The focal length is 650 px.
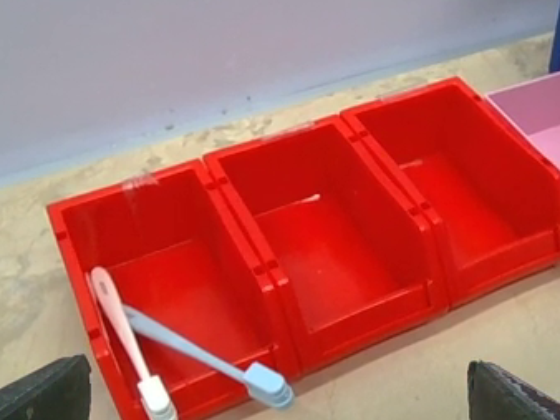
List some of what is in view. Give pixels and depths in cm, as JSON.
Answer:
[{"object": "red bin", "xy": [269, 151], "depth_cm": 52.7}]

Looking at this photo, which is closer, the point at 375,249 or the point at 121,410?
the point at 121,410

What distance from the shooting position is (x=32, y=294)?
52.0 centimetres

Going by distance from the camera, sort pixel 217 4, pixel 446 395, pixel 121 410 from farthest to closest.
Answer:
pixel 217 4 → pixel 446 395 → pixel 121 410

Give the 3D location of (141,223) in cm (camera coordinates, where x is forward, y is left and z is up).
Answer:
(51.2, 10.7, -1.1)

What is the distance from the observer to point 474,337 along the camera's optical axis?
0.479 meters

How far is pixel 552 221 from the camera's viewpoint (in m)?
0.500

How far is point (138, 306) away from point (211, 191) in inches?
4.28

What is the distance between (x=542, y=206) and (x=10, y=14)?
1.500 feet

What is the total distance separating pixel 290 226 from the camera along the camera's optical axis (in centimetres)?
55.9

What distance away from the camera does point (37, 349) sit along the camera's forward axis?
1.588ft

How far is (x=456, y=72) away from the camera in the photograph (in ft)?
2.340

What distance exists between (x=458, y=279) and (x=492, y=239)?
96 mm

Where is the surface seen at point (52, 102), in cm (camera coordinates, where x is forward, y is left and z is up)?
(61.3, 20.8, 9.7)

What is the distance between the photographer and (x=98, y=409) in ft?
1.473

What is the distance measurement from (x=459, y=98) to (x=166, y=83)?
0.281m

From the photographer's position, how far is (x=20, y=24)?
0.558 metres

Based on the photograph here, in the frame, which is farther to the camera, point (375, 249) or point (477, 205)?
point (477, 205)
